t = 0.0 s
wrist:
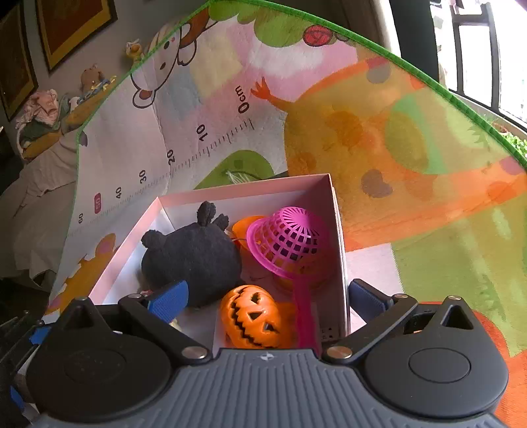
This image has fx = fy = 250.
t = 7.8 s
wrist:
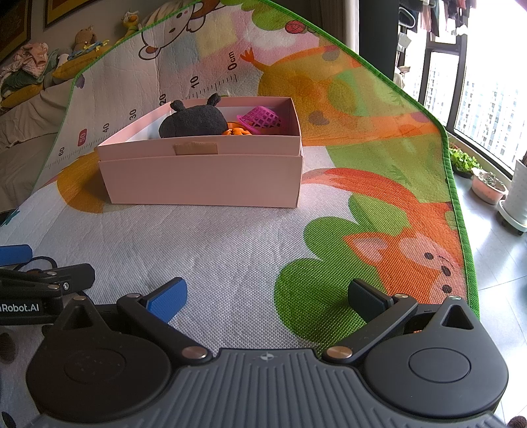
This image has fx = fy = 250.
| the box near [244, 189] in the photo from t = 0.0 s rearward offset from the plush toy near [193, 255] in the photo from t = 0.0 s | 3.4cm |
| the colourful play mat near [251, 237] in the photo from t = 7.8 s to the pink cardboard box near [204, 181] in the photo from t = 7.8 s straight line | 6.5cm |
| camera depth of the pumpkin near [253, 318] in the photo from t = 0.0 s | 12.8cm |
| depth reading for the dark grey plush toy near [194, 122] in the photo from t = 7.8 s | 26.3cm |
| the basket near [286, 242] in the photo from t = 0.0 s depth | 18.1cm |
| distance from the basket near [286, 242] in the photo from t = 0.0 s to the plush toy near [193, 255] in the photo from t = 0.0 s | 7.2cm |
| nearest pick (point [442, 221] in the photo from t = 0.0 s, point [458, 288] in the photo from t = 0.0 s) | point [458, 288] in the photo from t = 0.0 s |
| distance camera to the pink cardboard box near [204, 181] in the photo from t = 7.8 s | 20.7cm |
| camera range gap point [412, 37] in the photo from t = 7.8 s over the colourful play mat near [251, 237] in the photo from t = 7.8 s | 193.8cm |
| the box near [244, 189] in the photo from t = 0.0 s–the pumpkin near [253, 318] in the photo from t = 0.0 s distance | 11.9cm |
